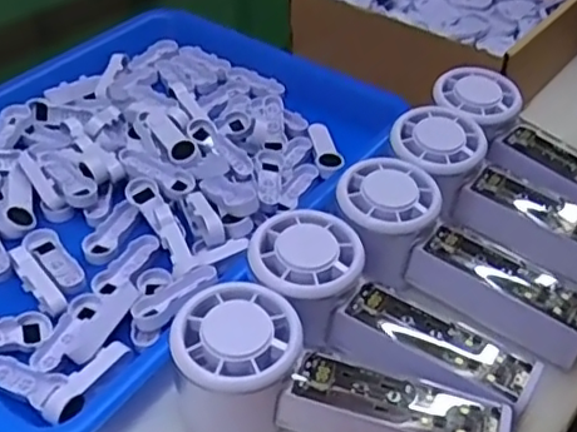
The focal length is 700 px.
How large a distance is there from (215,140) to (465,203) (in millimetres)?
169

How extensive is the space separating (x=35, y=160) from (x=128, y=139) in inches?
2.31

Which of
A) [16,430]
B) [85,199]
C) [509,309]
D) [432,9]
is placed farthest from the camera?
[432,9]

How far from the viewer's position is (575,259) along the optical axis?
0.386m

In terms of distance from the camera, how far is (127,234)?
1.391 feet

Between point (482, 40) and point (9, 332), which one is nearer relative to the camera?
point (9, 332)

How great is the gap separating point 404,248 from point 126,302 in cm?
15.3

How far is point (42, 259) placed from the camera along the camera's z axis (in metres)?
0.416

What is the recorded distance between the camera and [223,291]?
0.328 m

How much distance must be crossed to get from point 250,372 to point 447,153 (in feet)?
0.600

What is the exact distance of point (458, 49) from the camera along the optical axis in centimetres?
49.5

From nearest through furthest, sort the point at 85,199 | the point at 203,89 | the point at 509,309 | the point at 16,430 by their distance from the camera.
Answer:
1. the point at 16,430
2. the point at 509,309
3. the point at 85,199
4. the point at 203,89

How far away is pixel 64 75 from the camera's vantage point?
1.775 ft

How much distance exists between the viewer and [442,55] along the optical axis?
0.511 m

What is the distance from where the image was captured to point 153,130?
18.36 inches

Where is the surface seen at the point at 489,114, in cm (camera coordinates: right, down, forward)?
(13.0, -6.6, 44.4)

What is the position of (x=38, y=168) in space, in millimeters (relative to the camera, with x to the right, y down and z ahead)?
(-155, -30, 448)

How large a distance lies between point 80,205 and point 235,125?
0.387ft

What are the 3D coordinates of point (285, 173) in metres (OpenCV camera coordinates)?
(-0.002, -0.028, 0.462)

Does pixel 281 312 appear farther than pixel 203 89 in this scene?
No

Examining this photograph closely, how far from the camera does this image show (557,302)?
0.350 meters

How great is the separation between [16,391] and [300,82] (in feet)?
1.003

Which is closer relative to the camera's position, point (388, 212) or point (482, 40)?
point (388, 212)
